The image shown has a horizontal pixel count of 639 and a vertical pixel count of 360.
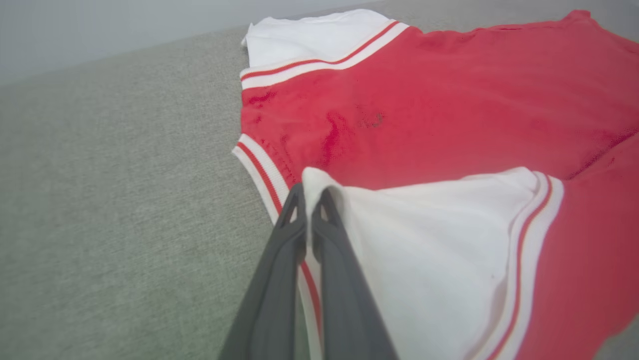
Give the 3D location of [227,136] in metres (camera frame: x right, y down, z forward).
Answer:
(-0.065, -0.025, 0.170)

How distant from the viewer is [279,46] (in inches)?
8.65

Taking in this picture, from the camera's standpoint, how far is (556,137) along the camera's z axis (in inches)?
6.97

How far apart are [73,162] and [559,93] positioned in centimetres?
38.8

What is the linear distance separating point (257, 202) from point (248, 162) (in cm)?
2.8

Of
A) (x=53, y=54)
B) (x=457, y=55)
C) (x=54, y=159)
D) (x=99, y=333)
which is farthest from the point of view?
(x=53, y=54)

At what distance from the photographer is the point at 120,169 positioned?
0.155m

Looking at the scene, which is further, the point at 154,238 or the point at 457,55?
the point at 457,55

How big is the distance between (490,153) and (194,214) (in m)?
0.199

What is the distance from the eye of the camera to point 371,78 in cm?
20.6

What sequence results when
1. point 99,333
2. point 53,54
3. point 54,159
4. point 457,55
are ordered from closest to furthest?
point 99,333, point 54,159, point 457,55, point 53,54

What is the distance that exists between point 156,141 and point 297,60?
12.8 cm

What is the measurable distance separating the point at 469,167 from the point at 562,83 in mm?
155

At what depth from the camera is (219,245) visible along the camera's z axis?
13.1cm

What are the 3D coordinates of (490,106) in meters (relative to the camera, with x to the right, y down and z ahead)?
(0.138, -0.052, 0.193)

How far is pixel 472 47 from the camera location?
23.8cm

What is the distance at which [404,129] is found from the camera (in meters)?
0.179

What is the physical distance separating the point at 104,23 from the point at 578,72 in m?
0.574

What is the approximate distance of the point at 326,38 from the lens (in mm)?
238

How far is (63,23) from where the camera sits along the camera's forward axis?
0.305 metres

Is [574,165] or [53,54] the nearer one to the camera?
[574,165]

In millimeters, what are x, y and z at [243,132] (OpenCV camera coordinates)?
(-53, -27, 169)

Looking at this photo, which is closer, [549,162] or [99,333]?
[99,333]
